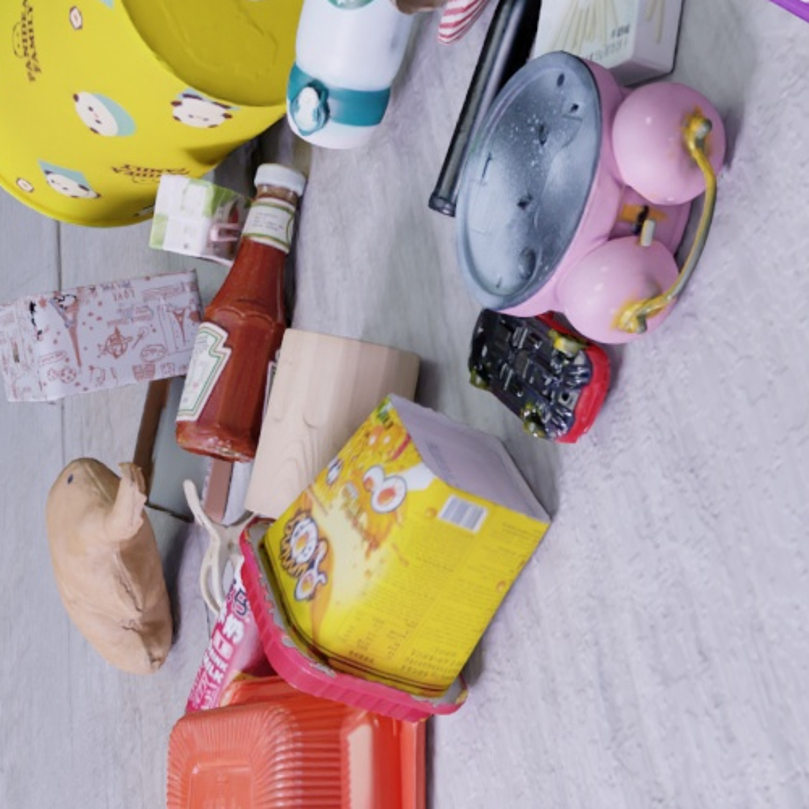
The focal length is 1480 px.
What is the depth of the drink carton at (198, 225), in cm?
105.1
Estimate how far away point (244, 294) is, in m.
0.99
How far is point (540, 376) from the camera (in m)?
0.69
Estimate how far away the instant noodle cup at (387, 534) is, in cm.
72.3
